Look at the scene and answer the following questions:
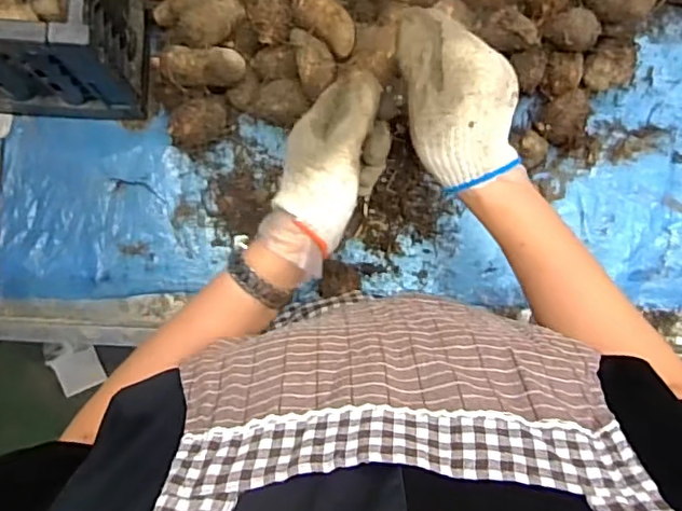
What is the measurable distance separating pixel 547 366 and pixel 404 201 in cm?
30.6

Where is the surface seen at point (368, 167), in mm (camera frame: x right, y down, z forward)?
(20, -65, 450)

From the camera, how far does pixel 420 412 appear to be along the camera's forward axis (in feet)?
1.043

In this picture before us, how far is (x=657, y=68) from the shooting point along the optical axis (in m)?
0.635

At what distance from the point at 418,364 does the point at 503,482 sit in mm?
95

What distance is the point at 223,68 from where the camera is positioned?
1.932 feet

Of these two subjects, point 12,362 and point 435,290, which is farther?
point 12,362

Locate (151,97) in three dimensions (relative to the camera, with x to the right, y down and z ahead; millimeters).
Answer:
(-204, -170, 656)

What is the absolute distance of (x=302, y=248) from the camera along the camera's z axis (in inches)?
16.52

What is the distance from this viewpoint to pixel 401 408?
321 mm

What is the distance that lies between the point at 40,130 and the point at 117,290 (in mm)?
194

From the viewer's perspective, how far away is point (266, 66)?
24.58 inches

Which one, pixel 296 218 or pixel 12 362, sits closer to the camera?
pixel 296 218

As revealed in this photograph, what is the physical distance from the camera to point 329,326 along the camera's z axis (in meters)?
0.415

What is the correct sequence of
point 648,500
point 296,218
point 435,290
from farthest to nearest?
1. point 435,290
2. point 296,218
3. point 648,500

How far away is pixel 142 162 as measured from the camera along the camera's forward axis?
65.4 cm

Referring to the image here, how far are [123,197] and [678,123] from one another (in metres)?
0.589

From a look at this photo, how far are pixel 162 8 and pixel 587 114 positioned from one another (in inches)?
17.50

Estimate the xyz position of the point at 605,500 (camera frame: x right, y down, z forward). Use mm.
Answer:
(117, 108, 268)

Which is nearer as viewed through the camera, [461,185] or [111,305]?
[461,185]

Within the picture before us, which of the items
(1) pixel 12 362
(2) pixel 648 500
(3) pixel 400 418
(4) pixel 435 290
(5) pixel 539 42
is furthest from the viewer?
(1) pixel 12 362

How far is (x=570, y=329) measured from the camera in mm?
434

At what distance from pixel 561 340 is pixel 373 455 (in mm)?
189
